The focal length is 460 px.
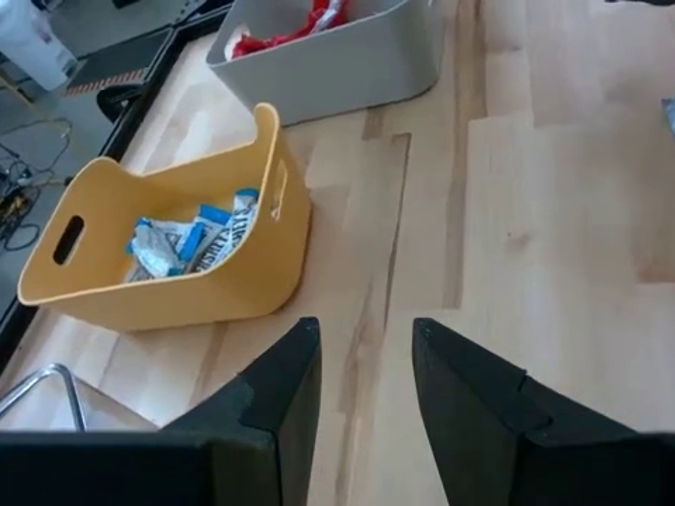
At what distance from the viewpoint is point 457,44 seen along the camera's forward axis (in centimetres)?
39.9

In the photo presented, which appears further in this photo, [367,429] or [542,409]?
[367,429]

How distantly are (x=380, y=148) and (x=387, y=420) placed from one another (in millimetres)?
211

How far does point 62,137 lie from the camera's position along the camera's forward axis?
2846 mm

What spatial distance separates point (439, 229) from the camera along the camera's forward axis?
0.298m

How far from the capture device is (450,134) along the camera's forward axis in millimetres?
343

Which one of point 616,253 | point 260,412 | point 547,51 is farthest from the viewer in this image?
point 547,51

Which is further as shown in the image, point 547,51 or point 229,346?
point 547,51

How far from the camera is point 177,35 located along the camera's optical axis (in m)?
0.636

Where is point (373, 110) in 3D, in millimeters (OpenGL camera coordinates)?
(31, 123, -395)

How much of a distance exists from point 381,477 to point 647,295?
160 millimetres

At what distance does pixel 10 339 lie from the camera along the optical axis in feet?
1.350

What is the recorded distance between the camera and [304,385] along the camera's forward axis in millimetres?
74

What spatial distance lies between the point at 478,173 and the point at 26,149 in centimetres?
351.9

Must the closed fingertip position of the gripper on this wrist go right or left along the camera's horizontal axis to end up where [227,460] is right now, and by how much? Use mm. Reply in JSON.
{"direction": "left", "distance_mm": 17}

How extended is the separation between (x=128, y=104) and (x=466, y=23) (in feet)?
1.352

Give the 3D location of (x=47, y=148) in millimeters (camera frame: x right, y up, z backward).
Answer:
(-1869, 674, -2865)

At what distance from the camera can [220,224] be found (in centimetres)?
37.1

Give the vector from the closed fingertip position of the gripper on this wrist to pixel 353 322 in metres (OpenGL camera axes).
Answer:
(0.003, -0.024, -0.176)

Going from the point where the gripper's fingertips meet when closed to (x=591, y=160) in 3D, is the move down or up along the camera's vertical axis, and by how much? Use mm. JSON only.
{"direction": "up", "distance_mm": 77}

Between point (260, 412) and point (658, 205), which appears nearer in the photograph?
point (260, 412)

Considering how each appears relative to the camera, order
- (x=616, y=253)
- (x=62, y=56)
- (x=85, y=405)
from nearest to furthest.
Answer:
(x=85, y=405) → (x=616, y=253) → (x=62, y=56)

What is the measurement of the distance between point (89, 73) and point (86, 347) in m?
3.650

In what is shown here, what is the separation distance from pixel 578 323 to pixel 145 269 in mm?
304

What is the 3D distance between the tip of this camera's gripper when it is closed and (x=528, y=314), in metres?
0.166

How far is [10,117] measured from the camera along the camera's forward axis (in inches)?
135.84

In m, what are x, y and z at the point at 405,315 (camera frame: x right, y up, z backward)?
(0.041, -0.038, -0.274)
